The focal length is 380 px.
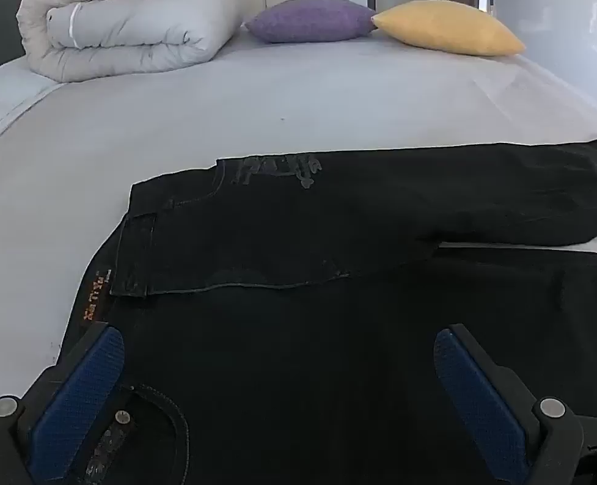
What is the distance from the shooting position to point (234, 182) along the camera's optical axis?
218 mm

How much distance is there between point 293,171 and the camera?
22.3 centimetres

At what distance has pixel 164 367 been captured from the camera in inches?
5.22

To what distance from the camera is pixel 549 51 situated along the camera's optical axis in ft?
5.380

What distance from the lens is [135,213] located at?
0.209 m

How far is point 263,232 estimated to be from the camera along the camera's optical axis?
0.605 feet

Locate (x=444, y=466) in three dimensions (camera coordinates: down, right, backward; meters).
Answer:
(0.070, 0.046, -0.098)

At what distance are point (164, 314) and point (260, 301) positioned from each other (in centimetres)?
4.2

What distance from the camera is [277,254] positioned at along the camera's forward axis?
174 millimetres

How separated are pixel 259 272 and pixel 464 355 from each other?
9.8cm

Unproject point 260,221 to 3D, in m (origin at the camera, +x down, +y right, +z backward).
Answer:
(-0.011, -0.019, -0.191)

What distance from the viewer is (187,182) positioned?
225mm

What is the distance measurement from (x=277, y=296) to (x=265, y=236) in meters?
0.037

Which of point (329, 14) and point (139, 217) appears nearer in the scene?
point (139, 217)

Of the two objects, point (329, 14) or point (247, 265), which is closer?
point (247, 265)

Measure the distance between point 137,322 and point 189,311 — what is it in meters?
0.024

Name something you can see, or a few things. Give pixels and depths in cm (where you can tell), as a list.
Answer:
- bed (230, 112)
- yellow cushion (450, 26)
- purple cushion (309, 20): 57.4 cm
- rolled duvet (126, 14)

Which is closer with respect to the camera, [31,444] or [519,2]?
[31,444]
